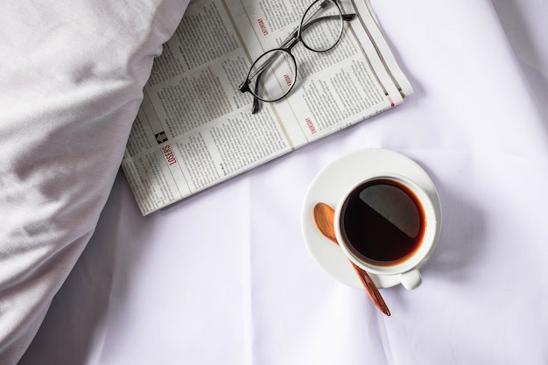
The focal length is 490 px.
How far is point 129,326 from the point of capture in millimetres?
590

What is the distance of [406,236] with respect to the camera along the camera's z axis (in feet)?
1.73

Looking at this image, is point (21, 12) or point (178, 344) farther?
point (178, 344)

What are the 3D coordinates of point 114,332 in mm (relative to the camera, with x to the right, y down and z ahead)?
(-193, 181, 590)

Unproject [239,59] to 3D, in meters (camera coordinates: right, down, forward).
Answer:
(-0.04, -0.15, 0.59)

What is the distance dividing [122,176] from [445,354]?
43cm

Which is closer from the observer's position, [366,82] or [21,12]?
[21,12]

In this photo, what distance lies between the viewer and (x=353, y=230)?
0.53 meters

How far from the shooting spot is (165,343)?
586 millimetres

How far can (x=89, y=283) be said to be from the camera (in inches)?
23.5

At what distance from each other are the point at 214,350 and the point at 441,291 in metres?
0.27

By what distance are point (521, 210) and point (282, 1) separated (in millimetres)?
367

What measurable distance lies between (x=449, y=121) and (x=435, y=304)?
21cm

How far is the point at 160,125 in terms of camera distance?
592 millimetres

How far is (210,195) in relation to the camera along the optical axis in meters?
0.59

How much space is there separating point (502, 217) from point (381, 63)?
224mm

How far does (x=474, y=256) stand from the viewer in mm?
560

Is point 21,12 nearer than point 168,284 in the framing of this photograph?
Yes

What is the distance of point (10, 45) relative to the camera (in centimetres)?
49

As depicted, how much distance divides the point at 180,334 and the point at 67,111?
287 mm

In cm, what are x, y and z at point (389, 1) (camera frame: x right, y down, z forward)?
(14, -21, 57)
